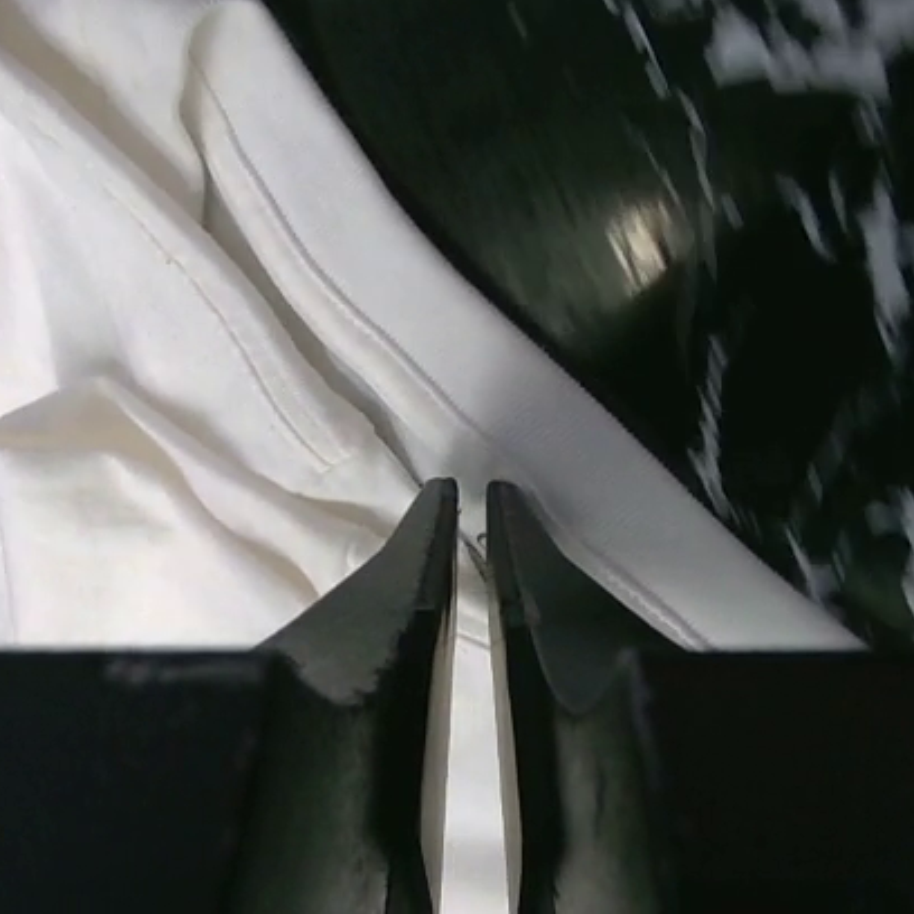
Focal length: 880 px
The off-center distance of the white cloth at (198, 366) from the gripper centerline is five centimetres to the left.
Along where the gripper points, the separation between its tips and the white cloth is three centimetres.
